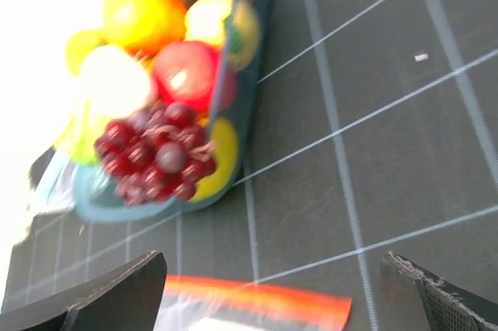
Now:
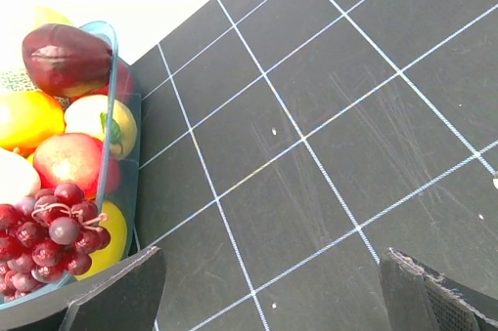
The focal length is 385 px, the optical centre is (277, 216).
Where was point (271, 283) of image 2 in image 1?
[382, 245]
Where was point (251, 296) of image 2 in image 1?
[356, 254]
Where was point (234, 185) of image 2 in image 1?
[359, 119]
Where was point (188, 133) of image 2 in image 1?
[316, 45]
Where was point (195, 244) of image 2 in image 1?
[304, 180]
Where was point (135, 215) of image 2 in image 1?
[248, 135]
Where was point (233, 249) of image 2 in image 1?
[345, 195]
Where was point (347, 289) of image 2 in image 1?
[475, 277]
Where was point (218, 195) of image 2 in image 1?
[338, 129]
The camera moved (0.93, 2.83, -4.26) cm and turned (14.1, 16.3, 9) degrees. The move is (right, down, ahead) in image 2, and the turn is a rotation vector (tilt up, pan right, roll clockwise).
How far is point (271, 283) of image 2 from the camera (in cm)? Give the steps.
Same point in image 1: (382, 245)
Lens distortion: small
With the camera's turn undone = (382, 245) rotated by (-14.1, -16.3, -9) degrees = (283, 333)
Disparity in y = 333 - 283 = 50 px
Pixels from centre = 333 - 216 = 117 px
Depth = (focal length * move down - pixels from centre * move ahead) / disparity = (385 * 2.83 - 117 * (-4.26)) / 50 = (1089.55 - (-498.42)) / 50 = 1587.97 / 50 = 31.8 cm
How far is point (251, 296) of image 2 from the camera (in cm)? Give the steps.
Same point in image 1: (356, 254)
Lens distortion: small
With the camera's turn undone = (356, 254) rotated by (-14.1, -16.3, -9) degrees = (259, 348)
Disparity in y = 348 - 296 = 52 px
Pixels from centre = 348 - 216 = 132 px
Depth = (focal length * move down - pixels from centre * move ahead) / disparity = (385 * 2.83 - 132 * (-4.26)) / 52 = (1089.55 - (-562.32)) / 52 = 1651.87 / 52 = 31.8 cm
